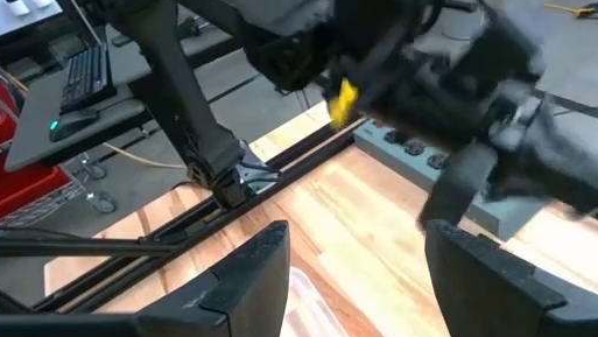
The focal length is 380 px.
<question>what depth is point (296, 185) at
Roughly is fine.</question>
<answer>72 cm</answer>
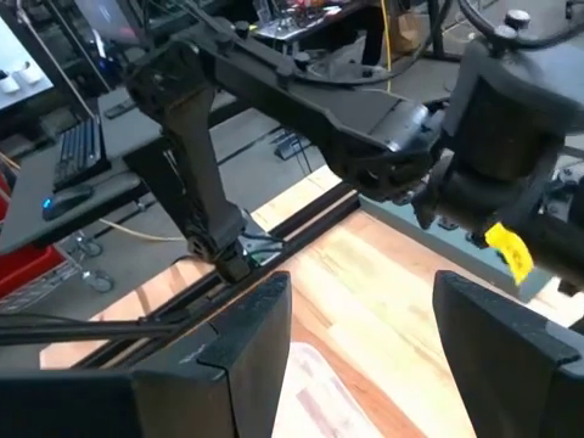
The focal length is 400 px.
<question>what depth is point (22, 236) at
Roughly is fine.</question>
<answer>103 cm</answer>
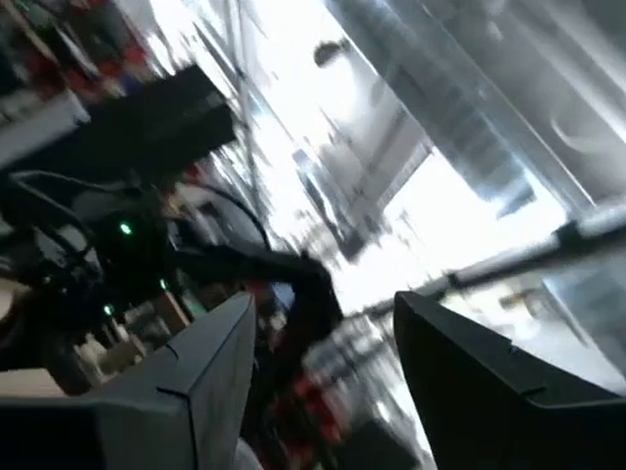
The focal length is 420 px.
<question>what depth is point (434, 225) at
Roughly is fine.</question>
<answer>307 cm</answer>
